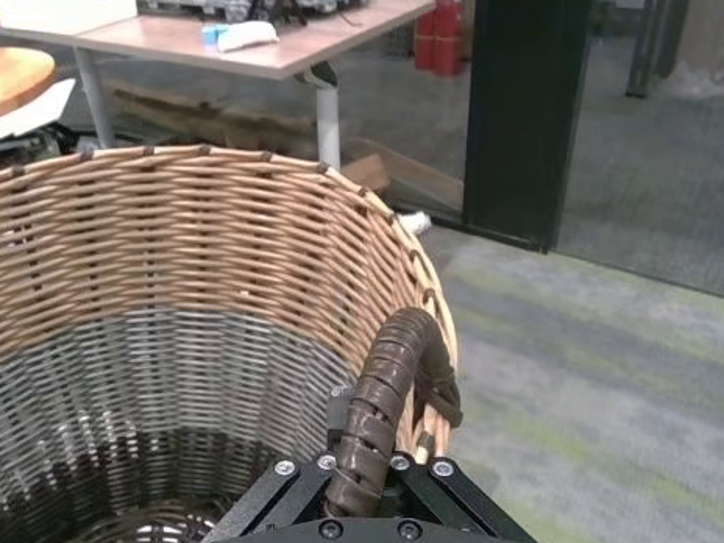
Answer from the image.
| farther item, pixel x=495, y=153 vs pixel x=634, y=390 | pixel x=495, y=153 |
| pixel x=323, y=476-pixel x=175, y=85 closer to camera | pixel x=323, y=476 |
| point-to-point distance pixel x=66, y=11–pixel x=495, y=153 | 4 feet |
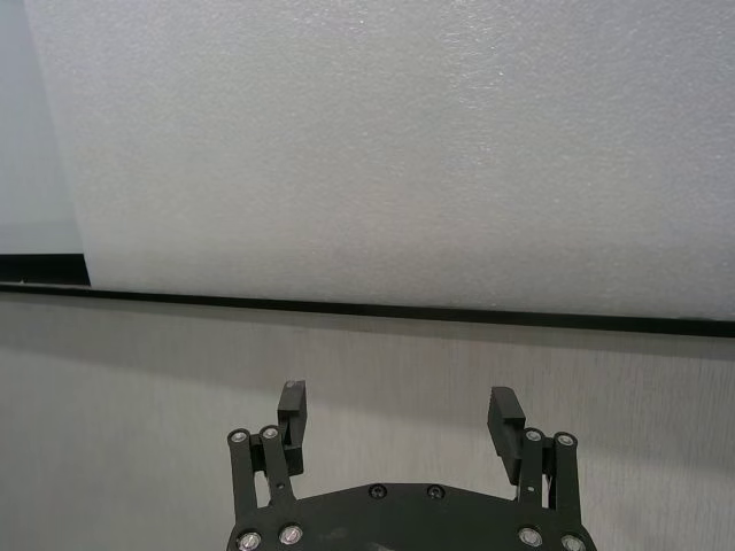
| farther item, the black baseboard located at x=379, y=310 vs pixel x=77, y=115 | pixel x=77, y=115 |
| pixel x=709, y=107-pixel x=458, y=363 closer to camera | pixel x=709, y=107 |
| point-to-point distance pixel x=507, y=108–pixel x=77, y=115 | 2 feet |
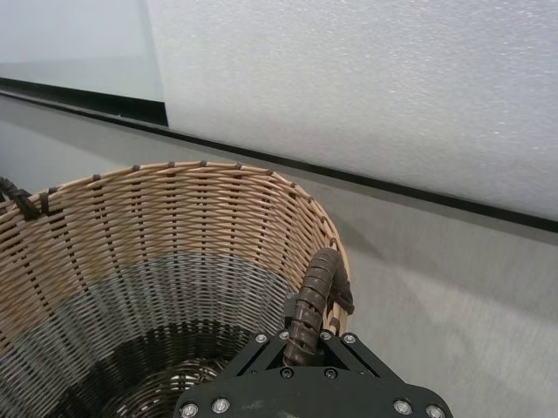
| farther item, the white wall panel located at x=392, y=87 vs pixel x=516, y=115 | the white wall panel located at x=392, y=87 |
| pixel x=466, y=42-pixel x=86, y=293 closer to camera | pixel x=466, y=42 |
